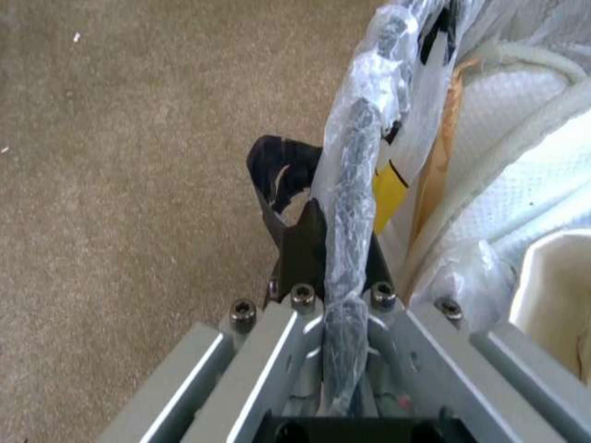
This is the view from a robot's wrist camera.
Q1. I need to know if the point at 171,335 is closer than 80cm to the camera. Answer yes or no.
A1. Yes.

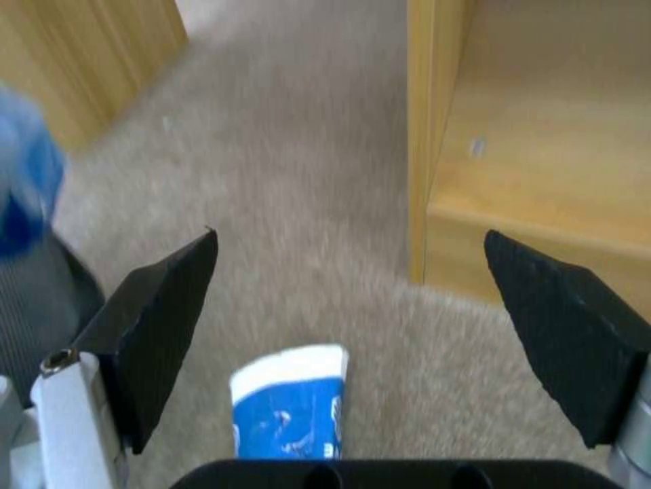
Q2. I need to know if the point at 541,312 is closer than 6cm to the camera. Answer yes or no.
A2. No.

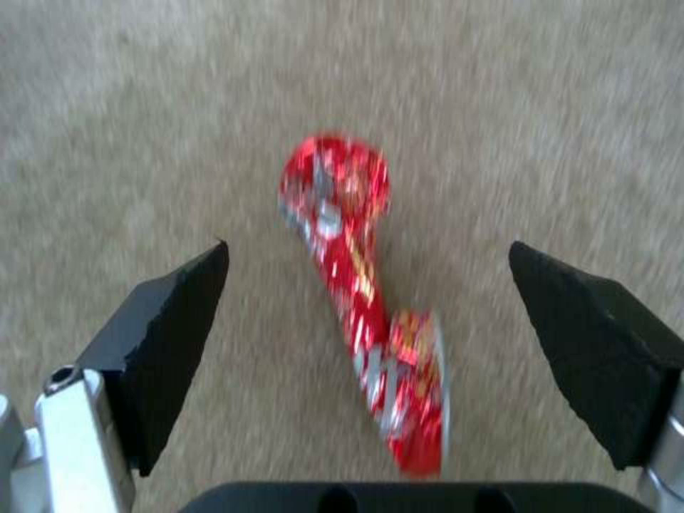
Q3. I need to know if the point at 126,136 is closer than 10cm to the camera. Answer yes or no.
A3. No.

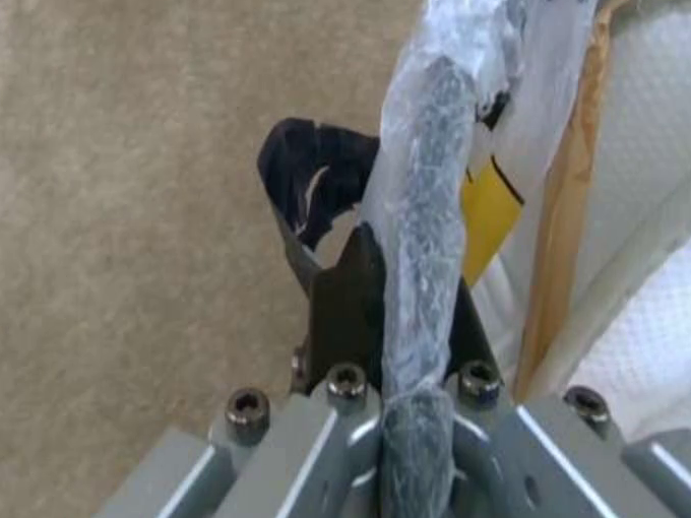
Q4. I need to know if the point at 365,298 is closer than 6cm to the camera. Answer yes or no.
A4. No.

